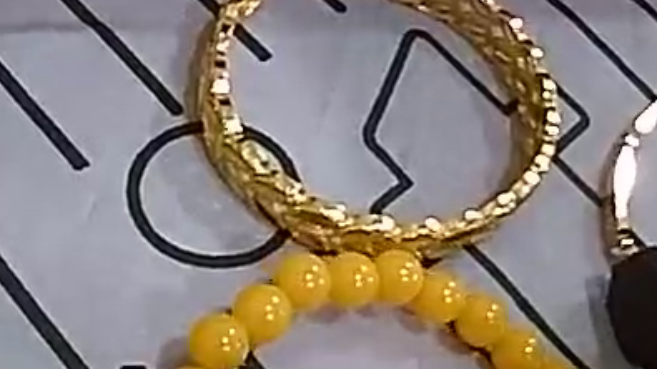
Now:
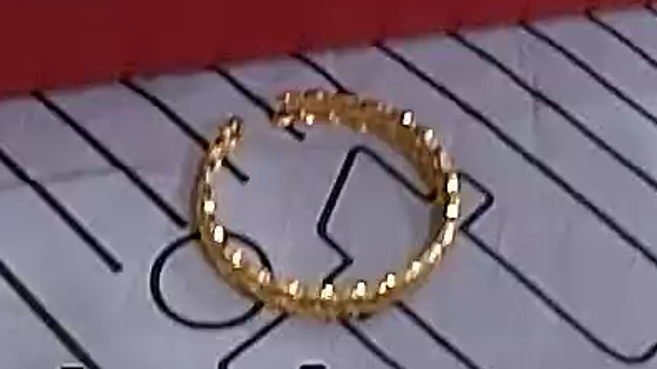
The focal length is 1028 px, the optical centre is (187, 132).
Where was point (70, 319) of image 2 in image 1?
[4, 234]
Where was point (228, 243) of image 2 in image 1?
[245, 140]
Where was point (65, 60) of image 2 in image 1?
out of view
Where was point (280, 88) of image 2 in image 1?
out of view
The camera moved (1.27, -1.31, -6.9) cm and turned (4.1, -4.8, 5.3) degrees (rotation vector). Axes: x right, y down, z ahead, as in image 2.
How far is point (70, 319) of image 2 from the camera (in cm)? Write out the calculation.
Match in image 1: (4, 234)
Lens distortion: small
Without the rotation = (4, 234) rotated by (-4.1, 4.8, -5.3) degrees = (104, 320)
Shift in x = 104 - 70 = 34 px
Pixels from centre = 104 - 187 = -83 px
Depth = (focal length * move right - pixels from centre * move ahead) / shift = (1028 * 1.27 - (-83) * (-6.9)) / 34 = (1305.56 - 572.7) / 34 = 732.86 / 34 = 21.6 cm
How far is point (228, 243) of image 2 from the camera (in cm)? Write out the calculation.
Match in image 1: (245, 140)
Lens distortion: small
Without the rotation = (245, 140) rotated by (-4.1, 4.8, -5.3) degrees = (336, 205)
Shift in x = 336 - 228 = 108 px
Pixels from centre = 336 - 187 = 149 px
Depth = (focal length * move right - pixels from centre * move ahead) / shift = (1028 * 1.27 - 149 * (-6.9)) / 108 = (1305.56 - (-1028.1)) / 108 = 2333.66 / 108 = 21.6 cm
